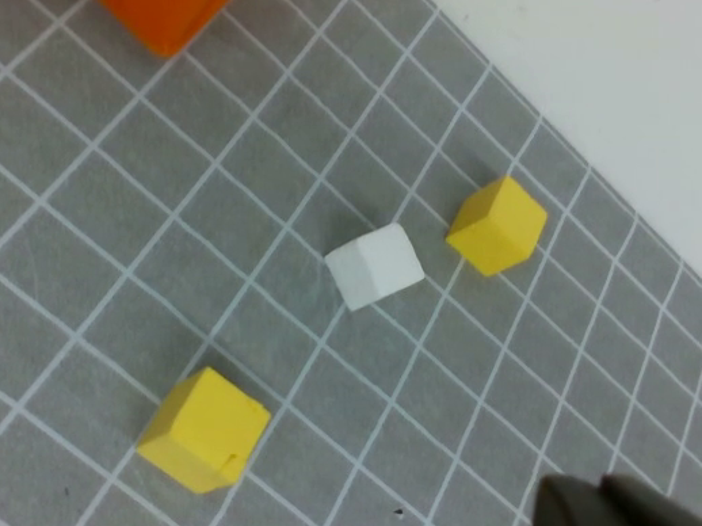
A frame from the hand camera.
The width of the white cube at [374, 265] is 4.2 cm.
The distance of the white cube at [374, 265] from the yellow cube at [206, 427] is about 13.1 cm.
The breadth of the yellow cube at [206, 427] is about 4.5 cm.
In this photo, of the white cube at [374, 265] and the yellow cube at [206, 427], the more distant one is the white cube.
